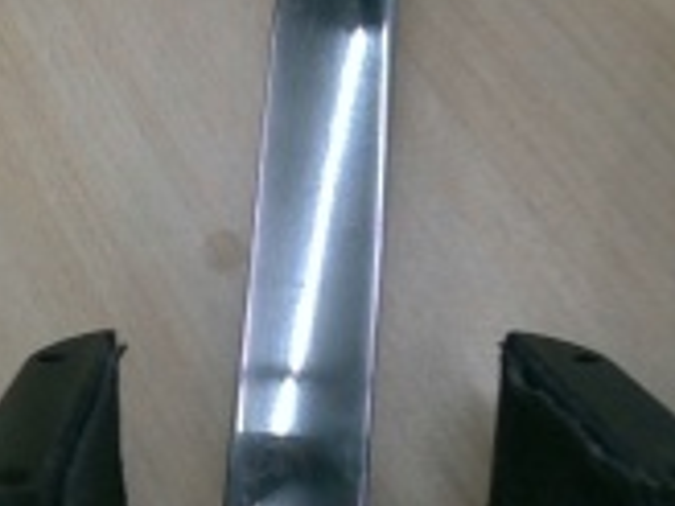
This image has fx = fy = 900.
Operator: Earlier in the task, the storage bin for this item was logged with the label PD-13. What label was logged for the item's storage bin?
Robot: The storage bin was logged with the label PD-13.
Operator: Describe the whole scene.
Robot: A long, shiny metal strip runs from the top to the bottom of the view over a pale wood-grain surface. Two dark gripper fingers show at the lower left and lower right, one on each side of the strip. The image is slightly blurry, and bright light reflects along the metal.
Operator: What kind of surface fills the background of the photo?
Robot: A light wood-grain surface
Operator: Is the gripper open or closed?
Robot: Open
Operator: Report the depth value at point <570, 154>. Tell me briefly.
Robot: About 13cm.
